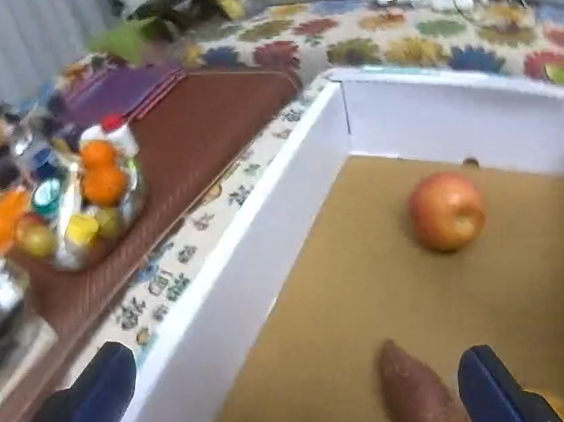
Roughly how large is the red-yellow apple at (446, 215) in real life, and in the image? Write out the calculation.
True size ≈ 6.8 cm
Endpoints: (438, 171), (453, 252)
Size in the image = √((453 - 438)² + (252 - 171)²) = 82 px
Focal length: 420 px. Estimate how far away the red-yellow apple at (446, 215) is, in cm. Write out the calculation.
Distance = focal length · true size / size in the image = 420 · 6.8 / 82 = 34.8 cm
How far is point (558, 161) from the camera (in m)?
0.380
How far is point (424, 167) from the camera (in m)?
0.446
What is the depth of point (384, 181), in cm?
44.3
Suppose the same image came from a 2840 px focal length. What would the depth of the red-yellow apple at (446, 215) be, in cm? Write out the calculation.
Distance = focal length · true size / size in the image = 2840 · 6.8 / 82 = 235.5 cm
